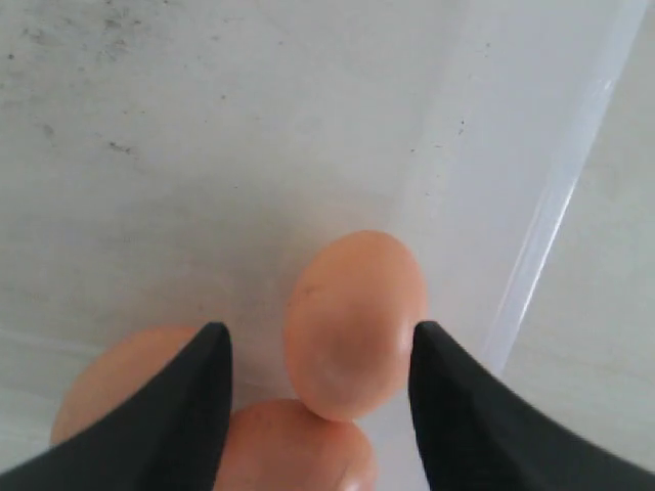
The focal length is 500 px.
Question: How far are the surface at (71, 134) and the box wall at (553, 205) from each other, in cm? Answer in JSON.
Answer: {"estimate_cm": 16.2}

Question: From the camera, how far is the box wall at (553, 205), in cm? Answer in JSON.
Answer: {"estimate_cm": 17.9}

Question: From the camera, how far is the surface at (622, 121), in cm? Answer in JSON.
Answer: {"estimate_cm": 17.5}

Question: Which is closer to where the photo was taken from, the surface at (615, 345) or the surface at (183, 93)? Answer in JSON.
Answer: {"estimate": "surface at (183, 93)"}

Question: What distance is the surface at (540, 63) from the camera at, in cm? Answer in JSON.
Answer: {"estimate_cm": 16.8}

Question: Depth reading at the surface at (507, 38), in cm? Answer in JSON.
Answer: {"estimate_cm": 16.5}

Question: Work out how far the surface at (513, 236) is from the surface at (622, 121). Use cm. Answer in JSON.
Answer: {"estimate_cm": 5.4}

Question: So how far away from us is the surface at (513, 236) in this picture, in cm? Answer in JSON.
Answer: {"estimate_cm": 18.0}

